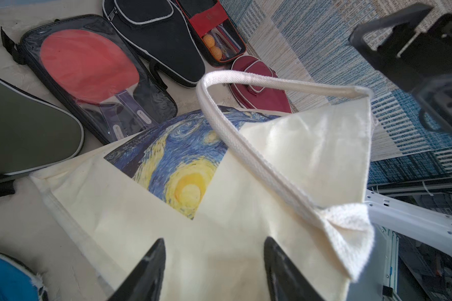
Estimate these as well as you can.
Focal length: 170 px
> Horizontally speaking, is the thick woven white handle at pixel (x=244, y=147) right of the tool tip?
Yes
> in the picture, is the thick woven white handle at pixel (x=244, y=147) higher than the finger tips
Yes.
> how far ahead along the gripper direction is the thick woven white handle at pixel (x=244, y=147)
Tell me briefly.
About 2.3in along the axis.
